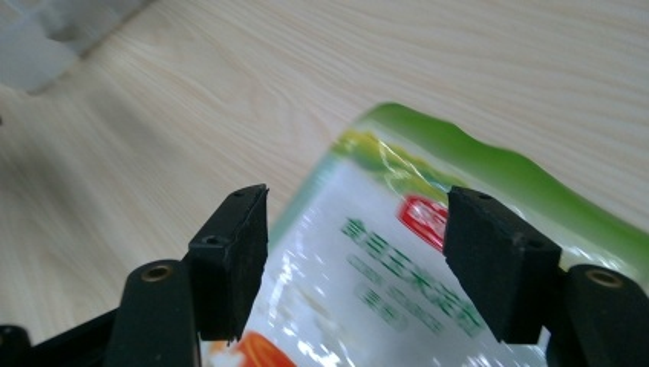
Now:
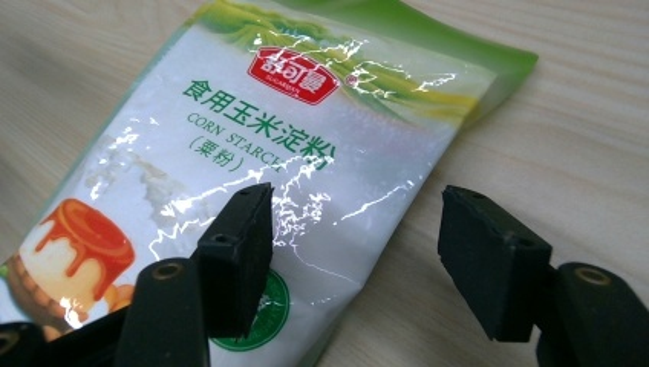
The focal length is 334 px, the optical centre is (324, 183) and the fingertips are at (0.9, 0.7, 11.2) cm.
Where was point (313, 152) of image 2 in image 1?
[467, 319]
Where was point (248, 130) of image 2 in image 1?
[405, 284]
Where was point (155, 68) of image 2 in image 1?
[313, 198]
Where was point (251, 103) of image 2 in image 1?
[404, 252]
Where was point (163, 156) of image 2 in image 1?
[332, 301]
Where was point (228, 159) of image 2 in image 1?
[393, 317]
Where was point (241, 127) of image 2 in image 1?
[398, 280]
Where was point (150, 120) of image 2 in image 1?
[315, 256]
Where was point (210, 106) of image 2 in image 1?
[367, 250]
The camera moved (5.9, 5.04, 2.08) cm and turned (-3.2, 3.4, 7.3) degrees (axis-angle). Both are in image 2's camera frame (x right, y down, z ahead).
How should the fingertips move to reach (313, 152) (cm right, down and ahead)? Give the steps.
In image 1: (467, 319)
Lens distortion: small
Without the rotation = (467, 319) rotated by (3.2, -3.4, -7.3) degrees = (456, 278)
Shift in x = 456 - 313 = 143 px
Pixels from centre = 456 - 324 = 132 px
Depth = (focal length · move right - pixels from centre · move ahead) / shift = (334 · 5.9 - 132 · 2.08) / 143 = (1970.6 - 274.56) / 143 = 1696.04 / 143 = 11.9 cm
Right of the camera = (x - centre x) · depth / focal length = (313 - 324) · 11.9 / 334 = -0.4 cm
Down from the camera = (y - centre y) · depth / focal length = (152 - 183) · 11.9 / 334 = -1.1 cm
Offset = (right, down, depth) - fingertips = (-0.4, -1.1, 11.9) - (0.9, 0.7, 11.2) = (-1.3, -1.8, 0.7) cm
Is that point where the fingertips would close? maybe
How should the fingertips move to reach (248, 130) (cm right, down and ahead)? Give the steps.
In image 1: (405, 284)
Lens distortion: small
Without the rotation = (405, 284) rotated by (3.2, -3.4, -7.3) degrees = (394, 253)
Shift in x = 394 - 248 = 146 px
Pixels from centre = 394 - 324 = 70 px
Depth = (focal length · move right - pixels from centre · move ahead) / shift = (334 · 5.9 - 70 · 2.08) / 146 = (1970.6 - 145.6) / 146 = 1825 / 146 = 12.5 cm
Right of the camera = (x - centre x) · depth / focal length = (248 - 324) · 12.5 / 334 = -2.8 cm
Down from the camera = (y - centre y) · depth / focal length = (130 - 183) · 12.5 / 334 = -2.0 cm
Offset = (right, down, depth) - fingertips = (-2.8, -2.0, 12.5) - (0.9, 0.7, 11.2) = (-3.7, -2.7, 1.3) cm
Is that point where the fingertips would close? no
